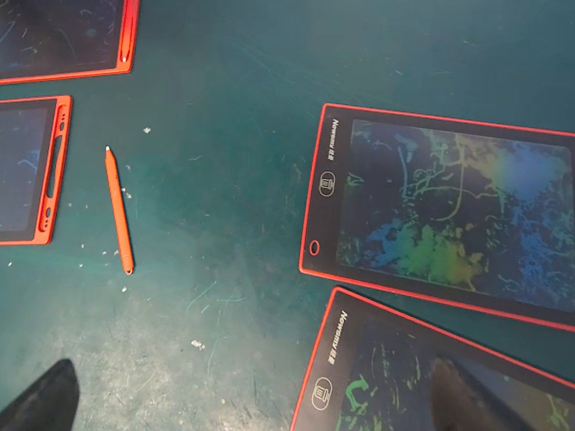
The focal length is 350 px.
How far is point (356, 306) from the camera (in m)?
0.284
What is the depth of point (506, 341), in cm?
26.4
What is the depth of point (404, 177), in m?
0.308
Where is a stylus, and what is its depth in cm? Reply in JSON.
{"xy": [112, 162], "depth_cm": 34.7}
